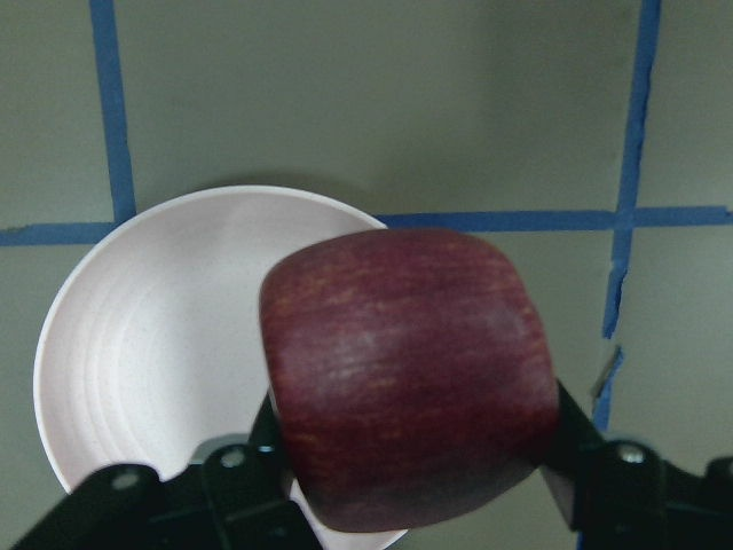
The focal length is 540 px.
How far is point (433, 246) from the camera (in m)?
0.130
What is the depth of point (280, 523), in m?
0.081
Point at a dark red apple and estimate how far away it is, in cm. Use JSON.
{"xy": [414, 380], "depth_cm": 11.6}
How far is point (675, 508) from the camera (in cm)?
9.6
